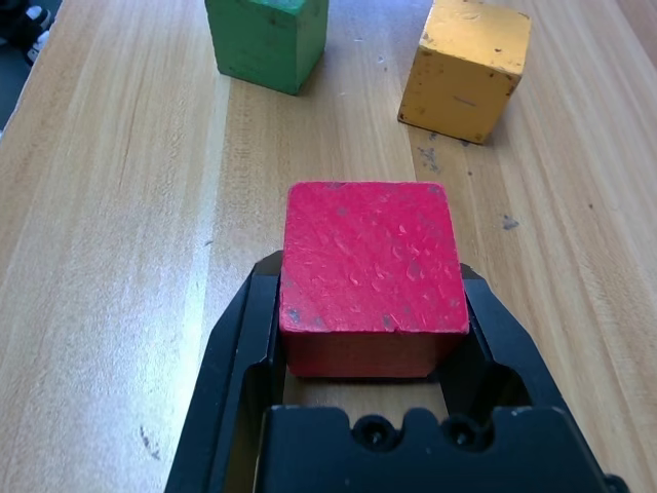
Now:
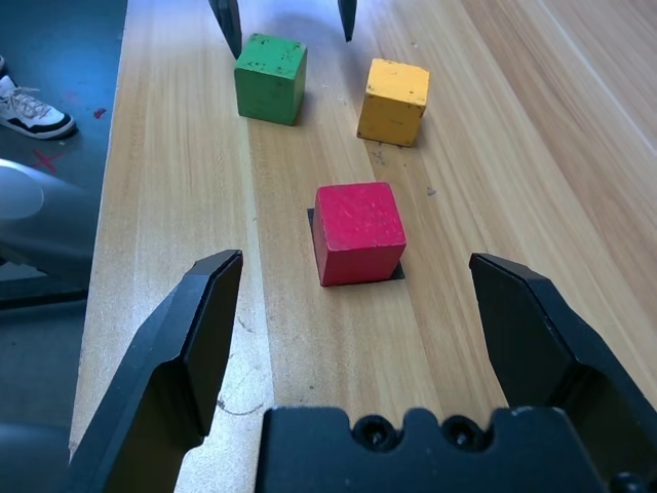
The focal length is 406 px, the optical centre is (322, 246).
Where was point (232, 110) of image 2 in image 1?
[211, 63]
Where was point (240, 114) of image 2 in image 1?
[220, 71]
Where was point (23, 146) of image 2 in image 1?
hidden
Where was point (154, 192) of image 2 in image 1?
[62, 183]
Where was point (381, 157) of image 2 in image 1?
[432, 157]
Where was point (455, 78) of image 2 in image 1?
[561, 42]
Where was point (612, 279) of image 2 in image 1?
out of view
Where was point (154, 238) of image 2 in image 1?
[39, 261]
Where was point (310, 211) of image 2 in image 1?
hidden
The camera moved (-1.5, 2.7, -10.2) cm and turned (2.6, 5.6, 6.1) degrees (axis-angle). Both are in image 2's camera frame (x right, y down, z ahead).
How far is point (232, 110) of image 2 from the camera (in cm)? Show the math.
In image 1: (211, 63)
Lens distortion: small
With the camera's turn undone = (211, 63) rotated by (-2.6, -5.6, -6.1) degrees = (151, 94)
Disparity in x = 151 - 232 = -81 px
Pixels from centre = 151 - 322 = -171 px
Depth = (focal length * move right - pixels from centre * move ahead) / disparity = (406 * (-1.5) - (-171) * (-10.2)) / (-81) = (-609 - 1744.2) / (-81) = -2353.2 / (-81) = 29.1 cm
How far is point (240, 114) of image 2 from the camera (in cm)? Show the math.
In image 1: (220, 71)
Lens distortion: small
With the camera's turn undone = (220, 71) rotated by (-2.6, -5.6, -6.1) degrees = (161, 101)
Disparity in x = 161 - 240 = -79 px
Pixels from centre = 161 - 322 = -161 px
Depth = (focal length * move right - pixels from centre * move ahead) / disparity = (406 * (-1.5) - (-161) * (-10.2)) / (-79) = (-609 - 1642.2) / (-79) = -2251.2 / (-79) = 28.5 cm
